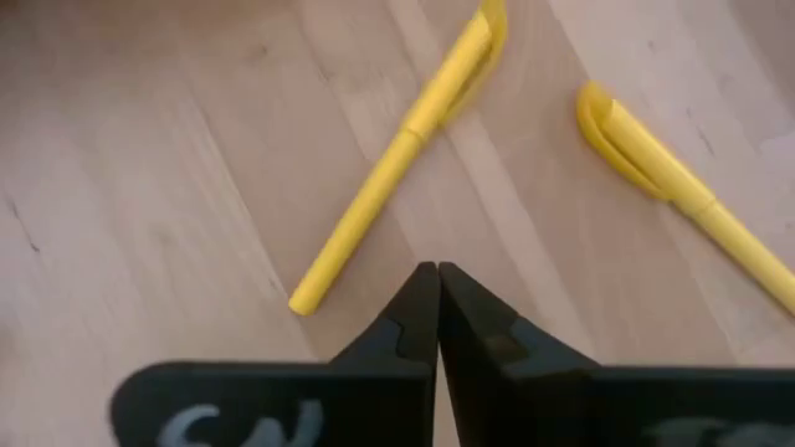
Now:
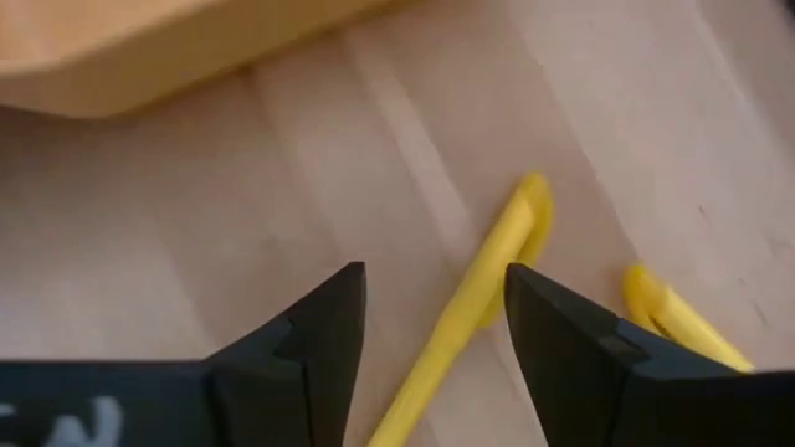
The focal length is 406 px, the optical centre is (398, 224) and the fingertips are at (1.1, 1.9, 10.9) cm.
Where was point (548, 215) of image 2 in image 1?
[503, 29]
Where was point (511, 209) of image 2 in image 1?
[471, 22]
